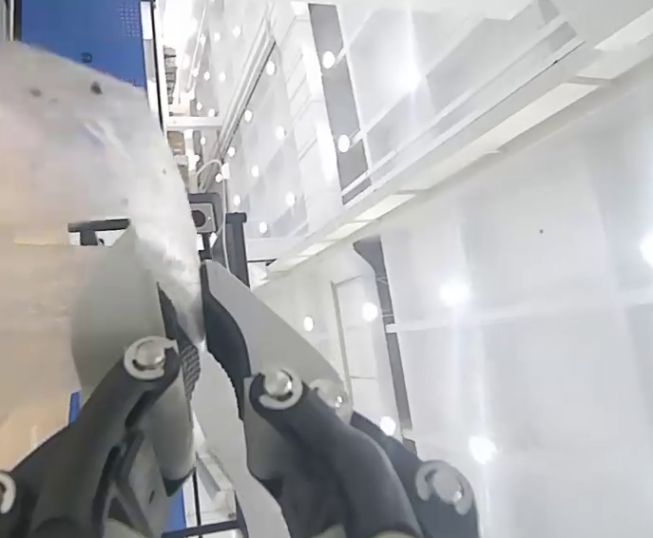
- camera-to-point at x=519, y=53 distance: 4.67 m
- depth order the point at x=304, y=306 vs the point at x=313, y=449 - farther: the point at x=304, y=306
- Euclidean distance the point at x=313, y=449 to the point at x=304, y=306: 6.25 m
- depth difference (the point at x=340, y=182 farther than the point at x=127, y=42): 2.62 m
